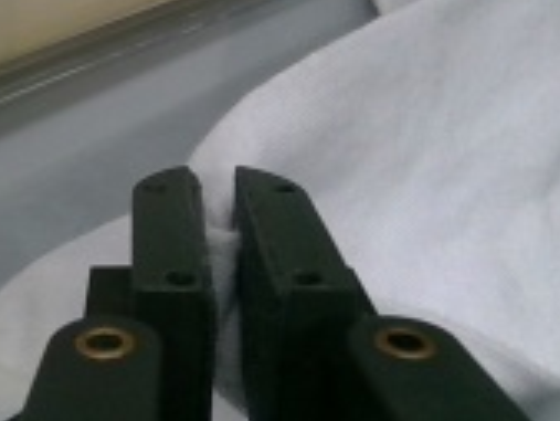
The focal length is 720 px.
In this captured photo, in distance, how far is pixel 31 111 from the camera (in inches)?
7.83

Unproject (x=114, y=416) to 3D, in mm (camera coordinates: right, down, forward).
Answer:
(-14, 18, 61)

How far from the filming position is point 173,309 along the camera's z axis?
7.9cm

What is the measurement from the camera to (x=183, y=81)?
22.2 cm

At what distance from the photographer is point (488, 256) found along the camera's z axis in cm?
15.1

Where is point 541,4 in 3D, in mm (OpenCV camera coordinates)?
(65, -52, 197)

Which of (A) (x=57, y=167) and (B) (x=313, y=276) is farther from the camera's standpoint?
(A) (x=57, y=167)

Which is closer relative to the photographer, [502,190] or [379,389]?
[379,389]

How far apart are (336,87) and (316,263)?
0.207 ft

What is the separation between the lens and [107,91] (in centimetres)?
21.1

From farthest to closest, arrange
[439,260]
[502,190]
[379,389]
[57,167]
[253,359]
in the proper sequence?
[57,167] > [502,190] > [439,260] > [253,359] > [379,389]

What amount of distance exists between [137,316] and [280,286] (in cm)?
1.6

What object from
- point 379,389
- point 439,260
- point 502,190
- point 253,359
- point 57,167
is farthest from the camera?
point 57,167

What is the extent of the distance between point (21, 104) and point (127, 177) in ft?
0.129

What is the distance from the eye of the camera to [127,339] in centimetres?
7.1

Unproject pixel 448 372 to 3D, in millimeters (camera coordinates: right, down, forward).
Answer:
(15, 15, 71)

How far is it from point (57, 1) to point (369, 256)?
118mm

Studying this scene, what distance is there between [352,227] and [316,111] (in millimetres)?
22

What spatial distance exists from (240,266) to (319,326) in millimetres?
24

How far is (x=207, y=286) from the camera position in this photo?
0.082 metres

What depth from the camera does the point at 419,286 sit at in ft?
0.449

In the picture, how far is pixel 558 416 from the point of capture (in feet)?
0.625

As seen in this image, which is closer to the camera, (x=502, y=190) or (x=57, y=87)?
(x=502, y=190)
